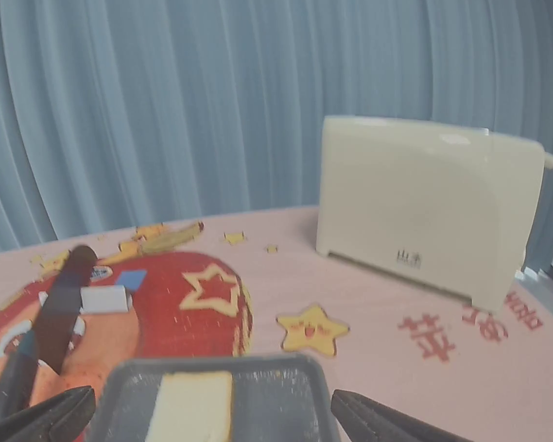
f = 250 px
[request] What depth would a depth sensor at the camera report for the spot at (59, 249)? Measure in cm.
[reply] 37.3 cm
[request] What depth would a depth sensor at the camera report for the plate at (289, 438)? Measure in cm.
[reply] 11.6 cm
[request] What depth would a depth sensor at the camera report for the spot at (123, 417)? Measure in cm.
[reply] 11.2 cm
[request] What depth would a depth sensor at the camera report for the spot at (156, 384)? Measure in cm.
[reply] 14.0 cm
